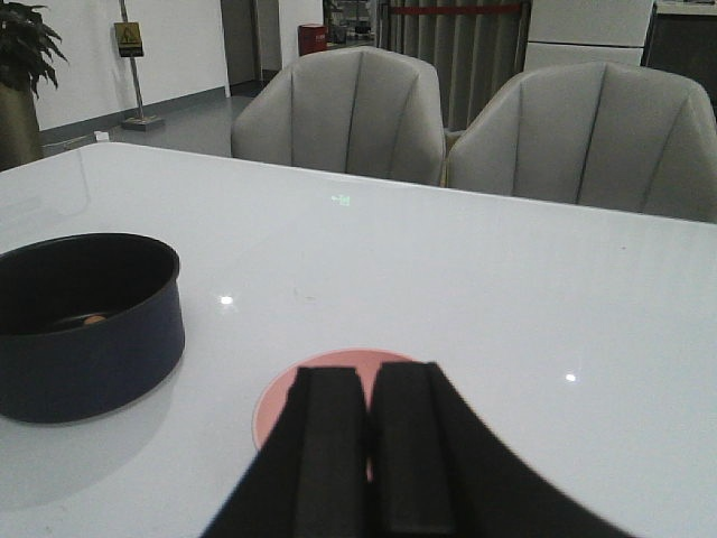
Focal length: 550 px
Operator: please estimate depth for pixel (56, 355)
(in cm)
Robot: Looks like 38.8 centimeters.
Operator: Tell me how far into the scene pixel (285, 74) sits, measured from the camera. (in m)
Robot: 1.236 meters or so.
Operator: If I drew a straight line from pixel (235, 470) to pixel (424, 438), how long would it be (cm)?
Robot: 32.8 centimeters
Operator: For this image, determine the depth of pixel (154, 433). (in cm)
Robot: It's about 41.2 centimeters away.
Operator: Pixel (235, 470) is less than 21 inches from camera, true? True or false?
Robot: true
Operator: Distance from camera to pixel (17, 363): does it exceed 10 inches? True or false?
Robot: true
